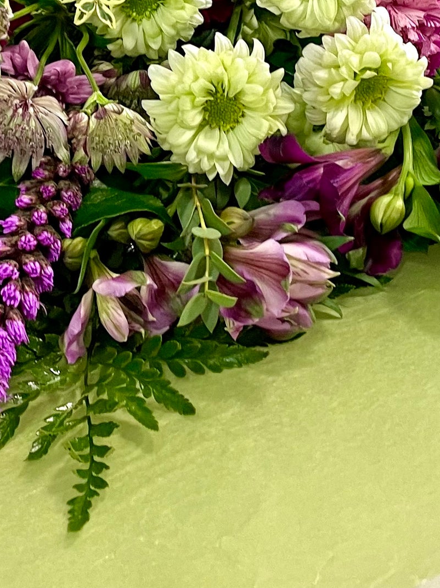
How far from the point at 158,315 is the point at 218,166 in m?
0.07

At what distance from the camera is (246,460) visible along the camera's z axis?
1.72 ft

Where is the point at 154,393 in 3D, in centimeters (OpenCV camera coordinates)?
(-3, 5, 53)

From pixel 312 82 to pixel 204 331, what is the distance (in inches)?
5.1

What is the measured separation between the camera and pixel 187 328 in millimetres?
569

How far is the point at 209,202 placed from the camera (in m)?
0.56

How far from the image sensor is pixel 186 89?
1.71 feet

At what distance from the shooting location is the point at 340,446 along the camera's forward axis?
533 mm

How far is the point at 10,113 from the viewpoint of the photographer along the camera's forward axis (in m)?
0.53

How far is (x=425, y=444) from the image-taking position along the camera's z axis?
0.54 m

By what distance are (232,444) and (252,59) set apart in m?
0.18

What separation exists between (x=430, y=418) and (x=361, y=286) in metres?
0.09

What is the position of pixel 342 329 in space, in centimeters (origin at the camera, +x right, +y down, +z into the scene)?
(6, 2, 59)

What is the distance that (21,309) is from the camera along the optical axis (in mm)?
523

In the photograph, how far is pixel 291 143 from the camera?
0.57 m

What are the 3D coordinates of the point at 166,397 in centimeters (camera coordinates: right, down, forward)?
(-2, 5, 53)

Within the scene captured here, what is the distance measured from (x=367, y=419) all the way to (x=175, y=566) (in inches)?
4.7

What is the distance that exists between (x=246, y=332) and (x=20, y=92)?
159 mm
